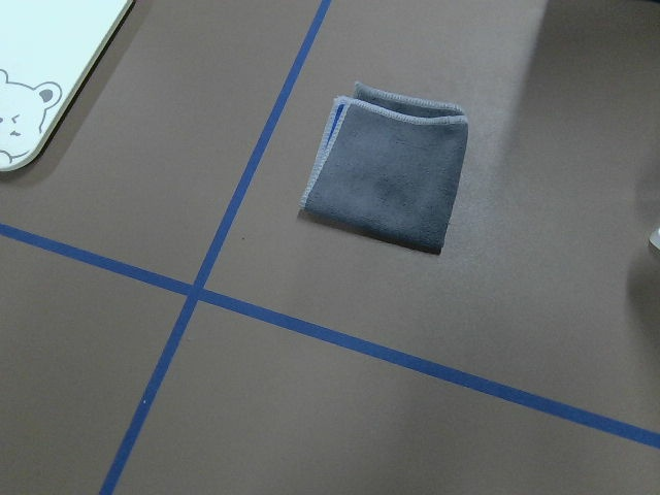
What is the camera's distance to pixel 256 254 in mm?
407

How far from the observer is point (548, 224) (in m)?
0.392

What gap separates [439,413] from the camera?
350mm

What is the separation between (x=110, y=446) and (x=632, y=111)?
1.691 feet

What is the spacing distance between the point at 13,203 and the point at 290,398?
0.321 metres

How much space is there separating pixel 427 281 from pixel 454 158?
0.106 metres

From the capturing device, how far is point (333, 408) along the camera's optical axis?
0.358 metres

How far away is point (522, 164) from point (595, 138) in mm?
69

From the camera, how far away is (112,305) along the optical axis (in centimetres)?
40.3

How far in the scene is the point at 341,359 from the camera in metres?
0.370

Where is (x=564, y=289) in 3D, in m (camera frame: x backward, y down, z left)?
(-0.372, 0.034, -0.182)

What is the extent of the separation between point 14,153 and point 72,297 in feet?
0.559

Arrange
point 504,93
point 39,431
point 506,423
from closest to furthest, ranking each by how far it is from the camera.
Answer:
point 506,423 → point 39,431 → point 504,93

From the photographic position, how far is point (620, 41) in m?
0.446

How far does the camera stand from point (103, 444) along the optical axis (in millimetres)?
365

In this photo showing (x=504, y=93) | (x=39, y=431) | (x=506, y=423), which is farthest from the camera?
(x=504, y=93)

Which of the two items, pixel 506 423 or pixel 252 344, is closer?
pixel 506 423

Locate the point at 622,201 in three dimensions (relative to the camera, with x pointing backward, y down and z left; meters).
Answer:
(-0.392, -0.037, -0.240)

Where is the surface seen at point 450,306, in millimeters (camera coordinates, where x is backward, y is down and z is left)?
(-376, 48, -94)

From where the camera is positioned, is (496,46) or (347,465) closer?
(347,465)

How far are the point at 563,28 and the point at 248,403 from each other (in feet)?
1.469

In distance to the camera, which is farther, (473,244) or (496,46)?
(496,46)

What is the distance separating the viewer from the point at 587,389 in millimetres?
346
